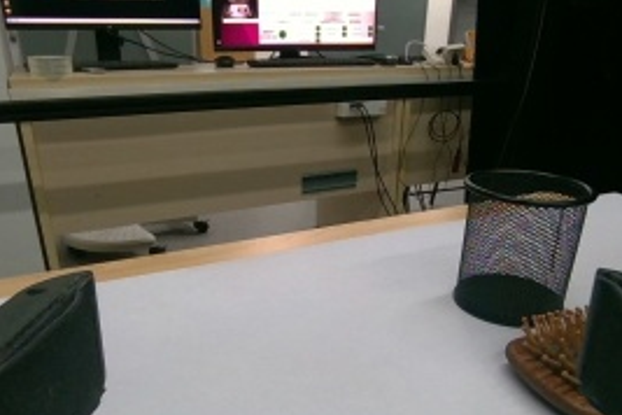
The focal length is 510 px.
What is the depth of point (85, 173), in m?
1.401
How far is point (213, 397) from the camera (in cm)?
30.2
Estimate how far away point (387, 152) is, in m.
1.758
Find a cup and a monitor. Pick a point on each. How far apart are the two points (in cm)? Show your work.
Cup: at (525, 215), depth: about 34.3 cm
Monitor: at (290, 17), depth: about 177.8 cm
Gap in the image plane: about 83.4 cm
Depth gap = 177.8 - 34.3 = 143.5 cm
Distance = sqrt(gap in the image plane^2 + depth gap^2) = sqrt(83.4^2 + 143.5^2) = 166.0 cm
